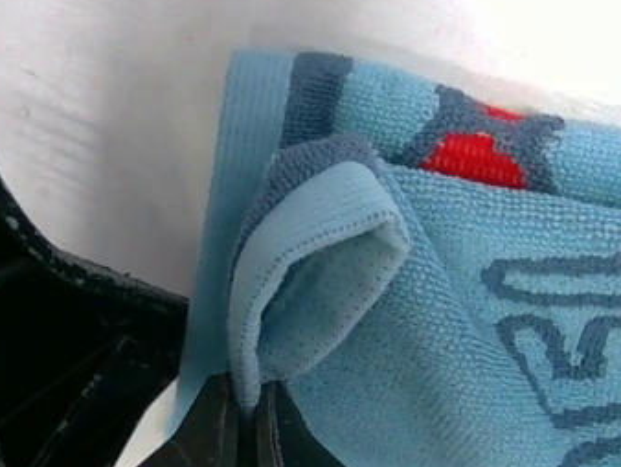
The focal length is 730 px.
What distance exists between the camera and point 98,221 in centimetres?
18.8

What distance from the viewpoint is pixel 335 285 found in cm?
14.7

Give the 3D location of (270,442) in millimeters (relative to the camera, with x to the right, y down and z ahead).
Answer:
(-6, 30, 103)

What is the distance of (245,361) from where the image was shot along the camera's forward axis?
130 mm

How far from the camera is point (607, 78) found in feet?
0.519

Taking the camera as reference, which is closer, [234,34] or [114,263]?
[234,34]

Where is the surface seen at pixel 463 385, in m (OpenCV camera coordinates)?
(0.032, 0.032, 0.154)

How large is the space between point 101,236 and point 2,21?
5.8 cm

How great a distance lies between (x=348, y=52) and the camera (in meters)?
0.166

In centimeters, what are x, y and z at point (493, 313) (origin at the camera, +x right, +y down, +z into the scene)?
(3.8, 1.7, 15.4)

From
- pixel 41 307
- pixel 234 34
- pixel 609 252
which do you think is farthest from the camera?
pixel 234 34

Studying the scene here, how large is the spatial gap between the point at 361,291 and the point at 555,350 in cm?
4.5

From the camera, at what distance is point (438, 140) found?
0.151m

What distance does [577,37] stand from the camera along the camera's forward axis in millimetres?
157

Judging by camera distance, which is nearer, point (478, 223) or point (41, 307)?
point (41, 307)

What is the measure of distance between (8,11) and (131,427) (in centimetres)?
10.5

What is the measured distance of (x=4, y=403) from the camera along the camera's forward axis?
0.393 ft

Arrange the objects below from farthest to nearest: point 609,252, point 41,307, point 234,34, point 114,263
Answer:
point 114,263, point 234,34, point 609,252, point 41,307

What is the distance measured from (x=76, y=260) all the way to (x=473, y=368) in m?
0.084

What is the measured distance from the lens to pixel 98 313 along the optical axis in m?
0.136

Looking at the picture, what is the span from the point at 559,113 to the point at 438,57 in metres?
0.028

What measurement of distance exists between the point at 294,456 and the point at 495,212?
7.4cm

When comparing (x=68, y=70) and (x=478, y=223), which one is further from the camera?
(x=68, y=70)
